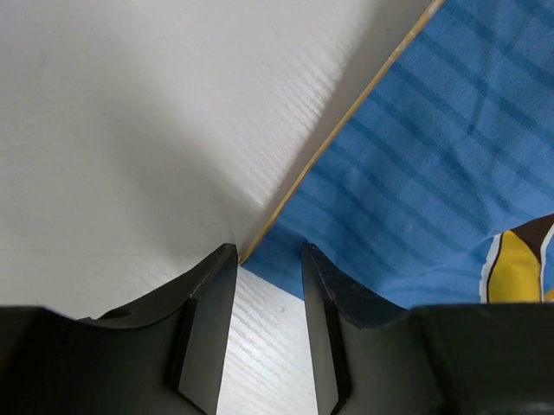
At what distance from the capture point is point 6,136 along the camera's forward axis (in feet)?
0.404

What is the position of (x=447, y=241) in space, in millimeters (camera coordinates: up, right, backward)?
(-11, 65, -129)

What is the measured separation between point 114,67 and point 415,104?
0.353 ft

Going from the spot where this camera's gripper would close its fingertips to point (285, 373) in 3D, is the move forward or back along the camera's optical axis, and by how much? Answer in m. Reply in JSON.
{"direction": "forward", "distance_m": 0.028}

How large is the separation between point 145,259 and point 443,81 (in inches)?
5.23

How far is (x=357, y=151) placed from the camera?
0.420 feet

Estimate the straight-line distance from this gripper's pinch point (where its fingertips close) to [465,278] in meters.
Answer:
0.100

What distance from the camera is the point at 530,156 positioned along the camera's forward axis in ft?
0.354

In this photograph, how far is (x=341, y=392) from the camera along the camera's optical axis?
66 mm

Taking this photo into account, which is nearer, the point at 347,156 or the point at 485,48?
the point at 485,48

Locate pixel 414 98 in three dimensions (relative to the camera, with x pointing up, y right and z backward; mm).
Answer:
(38, 46, -114)

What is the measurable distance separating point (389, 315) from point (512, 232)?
0.420ft

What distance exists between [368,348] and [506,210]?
0.100 meters

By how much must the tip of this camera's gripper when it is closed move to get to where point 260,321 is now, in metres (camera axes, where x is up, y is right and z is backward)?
(-0.037, -0.004, -0.015)

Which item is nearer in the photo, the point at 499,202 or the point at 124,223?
the point at 499,202

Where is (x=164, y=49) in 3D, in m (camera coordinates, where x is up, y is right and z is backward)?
(0.059, -0.042, -0.123)

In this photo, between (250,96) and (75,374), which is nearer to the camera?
(75,374)

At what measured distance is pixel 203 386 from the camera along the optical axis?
8.9 cm

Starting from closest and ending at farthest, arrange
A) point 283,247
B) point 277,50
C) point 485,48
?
1. point 485,48
2. point 277,50
3. point 283,247

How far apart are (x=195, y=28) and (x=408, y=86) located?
7.8 cm

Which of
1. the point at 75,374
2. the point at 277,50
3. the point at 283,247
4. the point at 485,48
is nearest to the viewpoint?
the point at 75,374

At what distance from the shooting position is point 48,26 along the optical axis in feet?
0.377

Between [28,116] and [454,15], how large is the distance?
14.8cm

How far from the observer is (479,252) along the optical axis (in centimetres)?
15.8

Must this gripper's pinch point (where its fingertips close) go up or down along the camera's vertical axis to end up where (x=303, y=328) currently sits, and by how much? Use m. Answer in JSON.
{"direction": "down", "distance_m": 0.042}

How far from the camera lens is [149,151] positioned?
0.435 feet

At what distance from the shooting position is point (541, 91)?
0.101m
